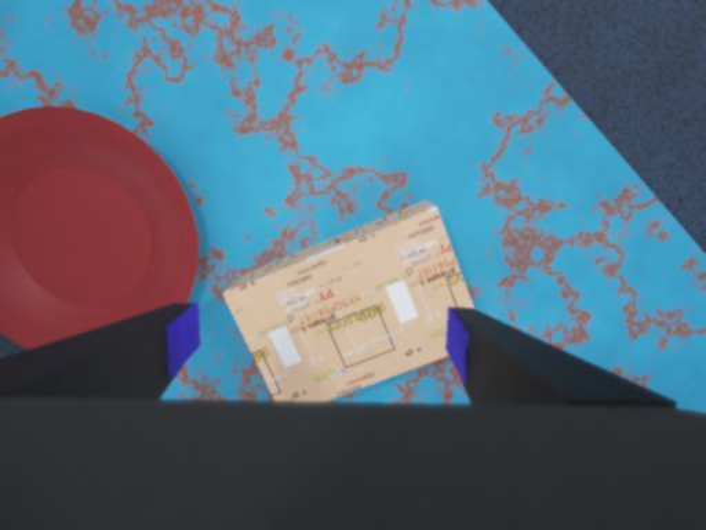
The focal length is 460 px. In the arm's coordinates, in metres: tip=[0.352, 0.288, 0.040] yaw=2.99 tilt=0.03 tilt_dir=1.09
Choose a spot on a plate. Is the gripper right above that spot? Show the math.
Plate: pixel (86, 225)
Where the gripper would land: (335, 265)
Error right in the image ≈ -0.167 m
Error up in the image ≈ 0.014 m
Image right, in the arm's axes = (cos(yaw), sin(yaw)) = (cos(2.99), sin(2.99)) = (-0.989, 0.151)
Image up, in the arm's axes = (-sin(yaw), cos(yaw)) = (-0.151, -0.989)
Move = error right · image right + error up · image up = -0.167 · (-0.989, 0.151) + 0.014 · (-0.151, -0.989) = (0.163, -0.039) m
New position = tip + move = (0.352, 0.288) + (0.163, -0.039) = (0.515, 0.249) m
Distance to move = √(0.163² + (-0.039)²) = 0.168 m
Lined up (within 0.02 m)? 0.168 ≥ 0.02, so no
